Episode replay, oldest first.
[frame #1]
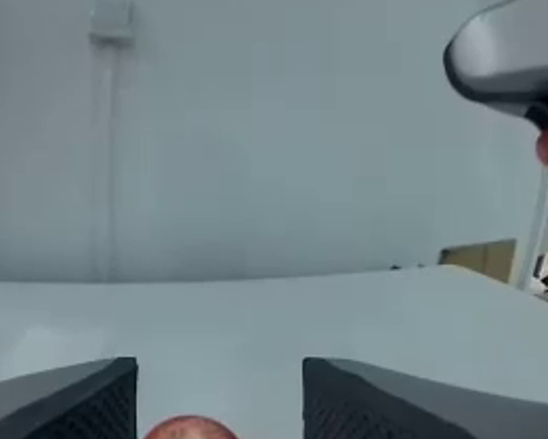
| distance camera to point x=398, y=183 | 90 centimeters. |
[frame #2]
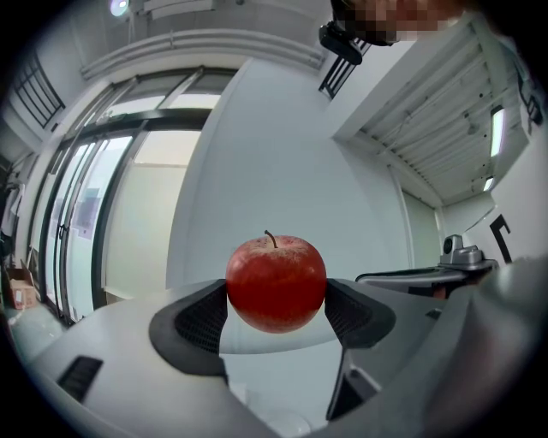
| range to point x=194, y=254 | 59 centimeters. |
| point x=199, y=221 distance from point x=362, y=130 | 191 centimeters. |
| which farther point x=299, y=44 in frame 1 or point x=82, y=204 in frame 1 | Point x=299, y=44 in frame 1. |
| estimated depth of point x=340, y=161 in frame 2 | 107 centimeters. |
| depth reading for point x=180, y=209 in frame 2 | 60 centimeters. |
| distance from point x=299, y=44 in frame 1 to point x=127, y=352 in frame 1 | 70 centimeters. |
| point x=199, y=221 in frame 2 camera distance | 63 centimeters. |
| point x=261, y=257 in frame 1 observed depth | 76 centimeters. |
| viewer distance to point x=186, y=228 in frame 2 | 60 centimeters. |
